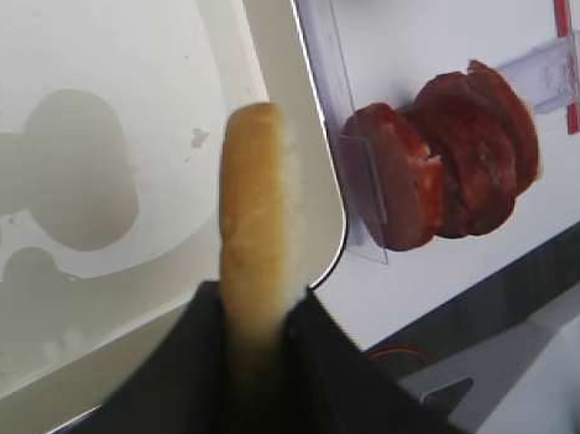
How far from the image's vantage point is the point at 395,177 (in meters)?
0.245

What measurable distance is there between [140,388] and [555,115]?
1.105ft

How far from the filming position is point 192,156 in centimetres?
24.5

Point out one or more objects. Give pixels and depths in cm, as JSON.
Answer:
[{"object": "cream tray", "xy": [41, 41], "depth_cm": 20.6}]

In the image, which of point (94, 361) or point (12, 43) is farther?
point (94, 361)

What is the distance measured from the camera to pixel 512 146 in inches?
10.06

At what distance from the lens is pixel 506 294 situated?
0.373m

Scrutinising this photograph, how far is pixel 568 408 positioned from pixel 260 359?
34.8 cm

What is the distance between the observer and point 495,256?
356 mm

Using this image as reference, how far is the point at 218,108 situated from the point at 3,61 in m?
0.083

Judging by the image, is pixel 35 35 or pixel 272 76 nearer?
pixel 35 35

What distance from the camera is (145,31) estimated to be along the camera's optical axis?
22.4 cm

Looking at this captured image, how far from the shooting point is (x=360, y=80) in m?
0.282

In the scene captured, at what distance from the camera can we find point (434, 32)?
29.8cm

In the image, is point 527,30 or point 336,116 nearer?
point 336,116

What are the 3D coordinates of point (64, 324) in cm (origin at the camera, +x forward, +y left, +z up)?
(23.1, 8.7, -4.1)

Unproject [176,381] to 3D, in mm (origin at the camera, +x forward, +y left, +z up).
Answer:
(80, 15, -22)
